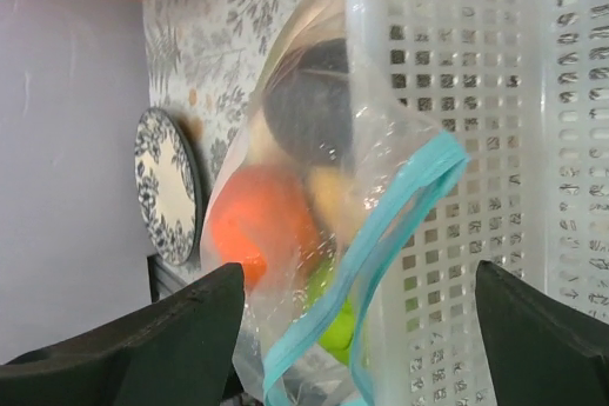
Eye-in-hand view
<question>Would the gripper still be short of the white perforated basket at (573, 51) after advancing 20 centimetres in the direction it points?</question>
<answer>no</answer>
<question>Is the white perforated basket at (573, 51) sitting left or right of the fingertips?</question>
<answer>right</answer>
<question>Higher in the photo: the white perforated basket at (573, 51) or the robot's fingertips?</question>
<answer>the white perforated basket at (573, 51)</answer>
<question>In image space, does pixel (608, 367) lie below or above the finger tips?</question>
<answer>below</answer>
